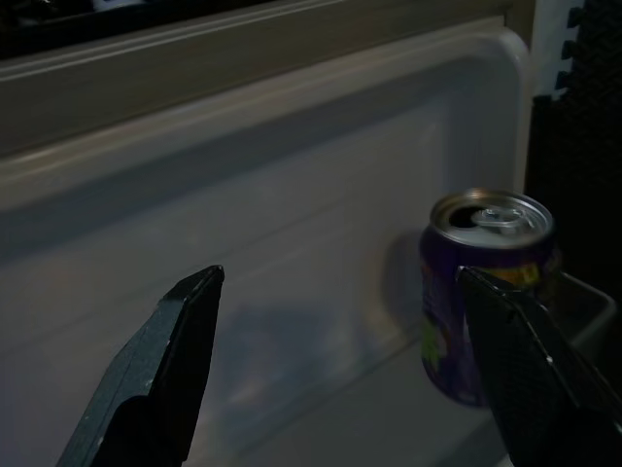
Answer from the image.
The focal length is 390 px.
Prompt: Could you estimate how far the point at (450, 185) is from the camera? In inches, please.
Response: From the lens, the point at (450, 185) is about 11.3 in away.

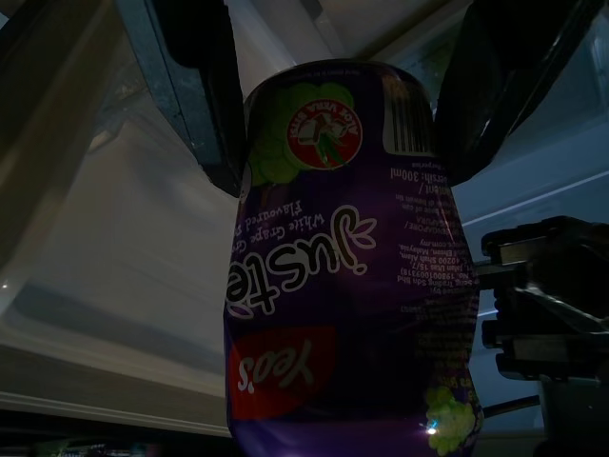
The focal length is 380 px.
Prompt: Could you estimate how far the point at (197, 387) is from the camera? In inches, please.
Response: From the lens, the point at (197, 387) is about 12.1 in away.

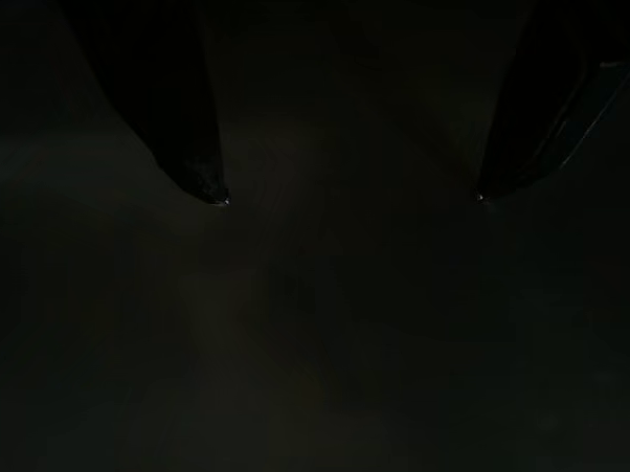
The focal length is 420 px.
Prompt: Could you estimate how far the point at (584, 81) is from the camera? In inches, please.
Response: From the lens, the point at (584, 81) is about 2.5 in away.

